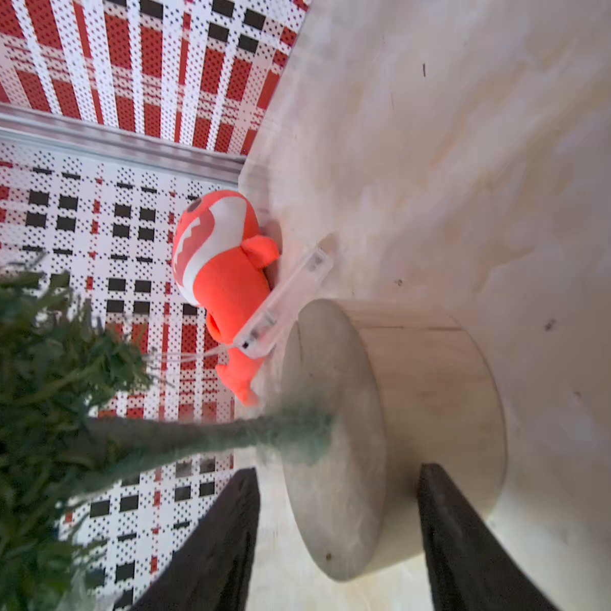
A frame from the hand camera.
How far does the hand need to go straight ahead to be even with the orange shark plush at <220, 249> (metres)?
0.27 metres.
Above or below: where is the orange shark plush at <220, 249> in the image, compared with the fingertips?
Above.
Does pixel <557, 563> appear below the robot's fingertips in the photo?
Yes.
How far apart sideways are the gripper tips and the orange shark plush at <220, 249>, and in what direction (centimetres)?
Left: 12 centimetres.
